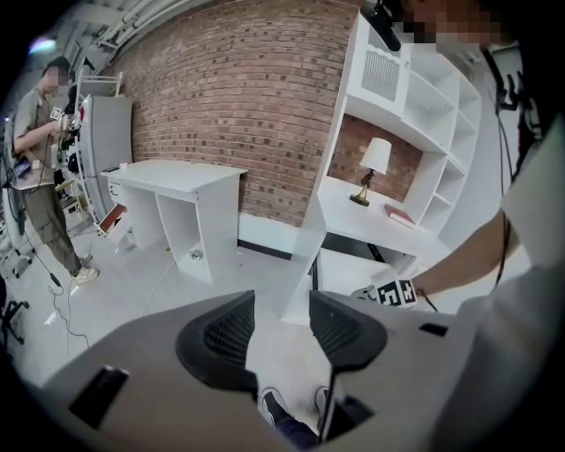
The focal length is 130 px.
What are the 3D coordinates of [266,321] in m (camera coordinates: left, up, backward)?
(0.107, -0.630, -0.769)

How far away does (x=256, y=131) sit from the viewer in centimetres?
83.7

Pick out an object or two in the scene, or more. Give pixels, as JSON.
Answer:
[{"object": "brick wall", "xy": [247, 96]}]

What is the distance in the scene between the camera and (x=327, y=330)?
8.5cm

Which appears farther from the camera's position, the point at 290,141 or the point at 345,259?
the point at 290,141

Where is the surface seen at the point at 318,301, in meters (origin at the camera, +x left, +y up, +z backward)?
(-0.029, -0.061, -0.099)

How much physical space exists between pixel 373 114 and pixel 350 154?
325mm

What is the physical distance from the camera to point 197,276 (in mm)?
909

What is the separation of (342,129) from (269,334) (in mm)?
1414

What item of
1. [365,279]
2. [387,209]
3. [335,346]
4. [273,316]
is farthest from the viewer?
[273,316]

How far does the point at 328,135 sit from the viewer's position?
0.73 meters

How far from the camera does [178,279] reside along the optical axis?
0.86 meters

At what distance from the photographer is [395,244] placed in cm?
38.5

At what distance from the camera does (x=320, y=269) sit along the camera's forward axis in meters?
0.43

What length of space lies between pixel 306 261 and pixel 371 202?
2.265 feet

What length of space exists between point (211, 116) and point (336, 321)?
1323 millimetres

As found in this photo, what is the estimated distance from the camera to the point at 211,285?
0.90 m

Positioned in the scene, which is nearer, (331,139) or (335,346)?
(335,346)
